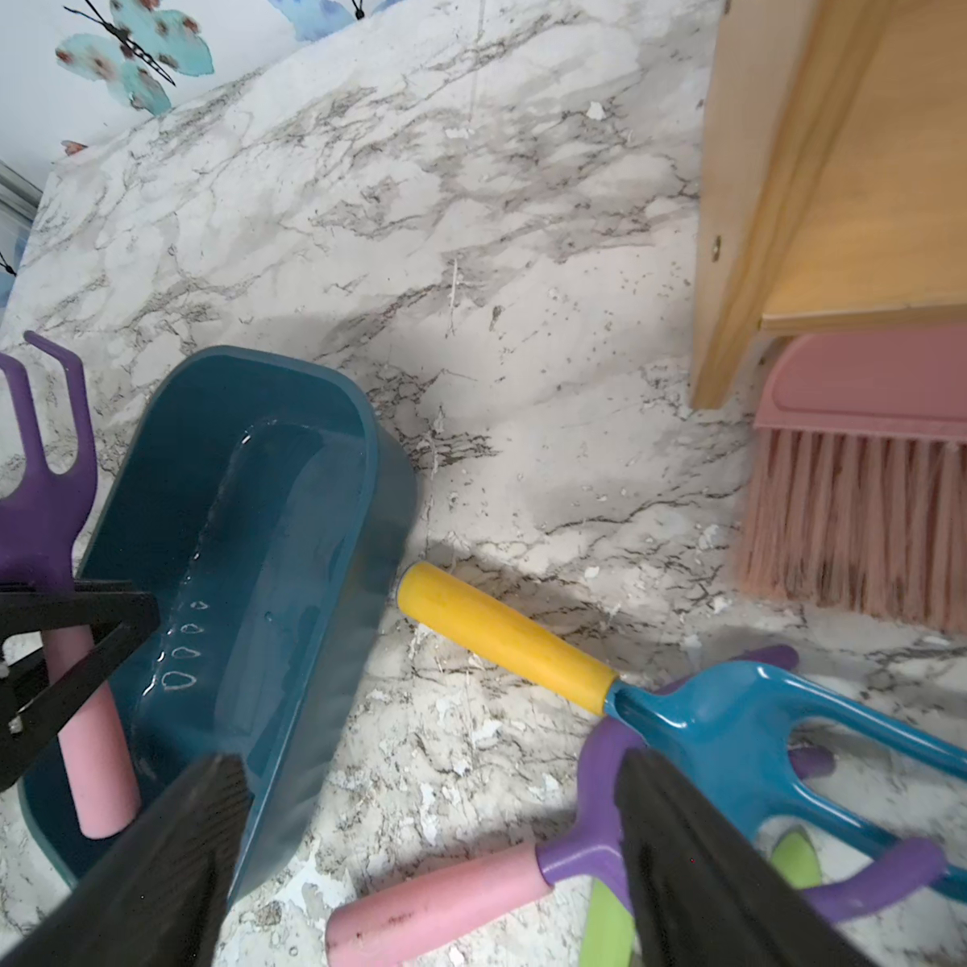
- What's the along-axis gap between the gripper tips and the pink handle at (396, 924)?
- Around 5.8 cm forward.
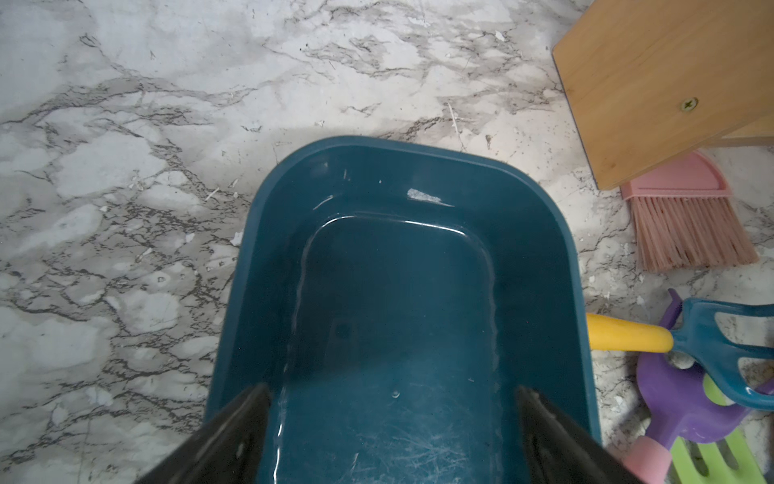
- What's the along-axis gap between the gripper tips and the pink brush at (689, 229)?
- Around 16.0 cm forward.
